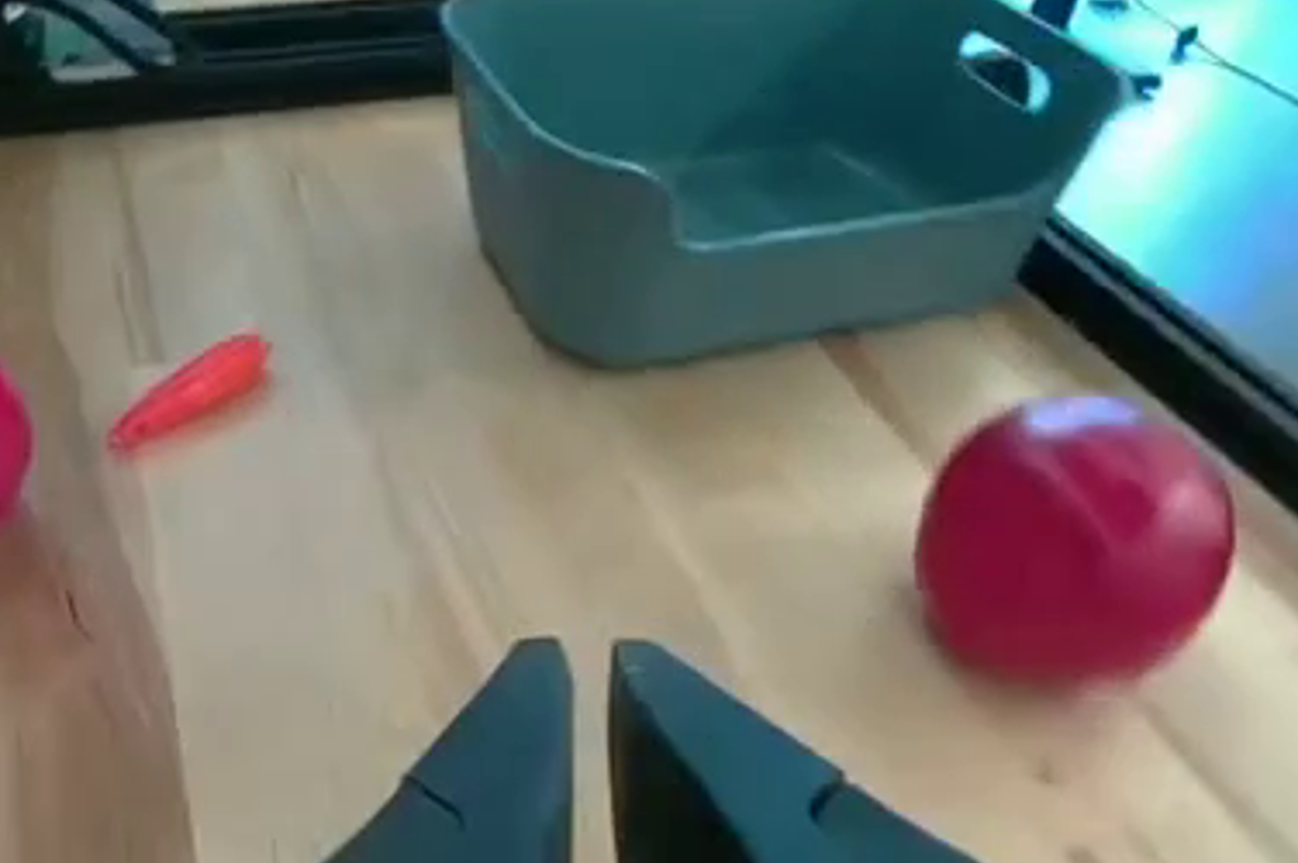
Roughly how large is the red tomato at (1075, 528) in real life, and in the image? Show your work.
True size ≈ 6.7 cm
Opposite edges: (1075, 398), (1075, 685)
Apparent size = 685 − 398 = 287 px
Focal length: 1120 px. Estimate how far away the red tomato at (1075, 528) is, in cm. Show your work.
Distance = focal length × true size ÷ apparent size = 1120 × 6.7 ÷ 287 = 26.1 cm
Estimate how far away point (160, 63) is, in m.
0.47
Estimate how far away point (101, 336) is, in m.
0.36
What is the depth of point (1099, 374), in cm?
37.2
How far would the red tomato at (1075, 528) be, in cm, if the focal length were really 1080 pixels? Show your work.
Distance = focal length × true size ÷ apparent size = 1080 × 6.7 ÷ 287 = 25.2 cm
